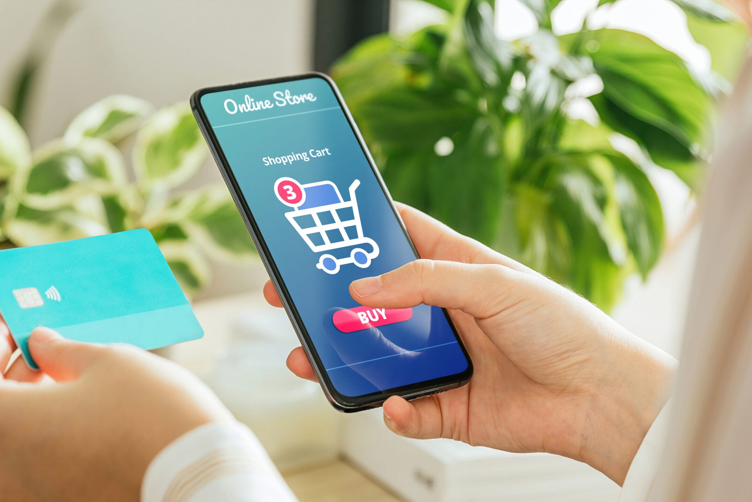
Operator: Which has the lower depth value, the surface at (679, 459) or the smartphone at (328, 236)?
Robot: the surface at (679, 459)
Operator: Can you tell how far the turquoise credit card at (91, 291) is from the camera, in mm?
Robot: 497 mm
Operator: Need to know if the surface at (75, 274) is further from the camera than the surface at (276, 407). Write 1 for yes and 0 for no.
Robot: 0
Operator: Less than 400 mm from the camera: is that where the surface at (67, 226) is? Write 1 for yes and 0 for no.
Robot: 0
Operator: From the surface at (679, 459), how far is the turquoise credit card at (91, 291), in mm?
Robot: 243 mm
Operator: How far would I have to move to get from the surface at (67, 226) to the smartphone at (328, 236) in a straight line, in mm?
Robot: 266 mm
